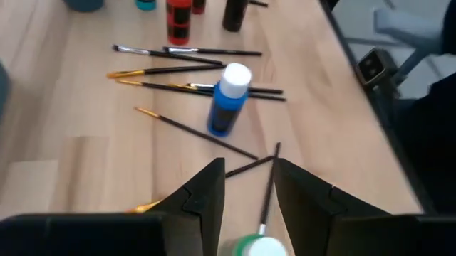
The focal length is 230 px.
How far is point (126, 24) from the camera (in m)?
0.339
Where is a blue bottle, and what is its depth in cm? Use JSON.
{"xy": [231, 86], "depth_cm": 20.3}
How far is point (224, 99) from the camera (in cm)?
22.0
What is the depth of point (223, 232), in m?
0.232
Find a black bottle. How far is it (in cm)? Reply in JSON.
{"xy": [236, 15], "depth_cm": 35.2}
